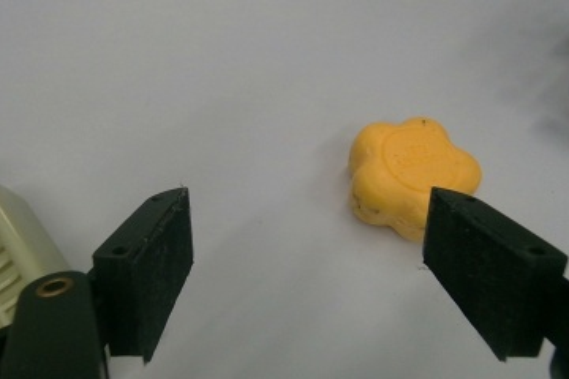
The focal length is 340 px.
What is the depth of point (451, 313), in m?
0.159
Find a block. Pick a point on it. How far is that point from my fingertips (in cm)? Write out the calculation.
Where the fingertips would meet: pixel (303, 209), depth: about 11.2 cm
Block: pixel (411, 174), depth: about 15.7 cm
Forward = object depth - fingertip depth = 15.7 - 11.2 = 4.5 cm
Right of the fingertips: about 5.4 cm
Down from the fingertips: about -1.3 cm
Distance = sqrt(forward^2 + right^2 + down^2) = sqrt(4.5^2 + 5.4^2 + (-1.3)^2) = 7.1 cm
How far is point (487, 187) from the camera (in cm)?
19.5
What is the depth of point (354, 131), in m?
0.212
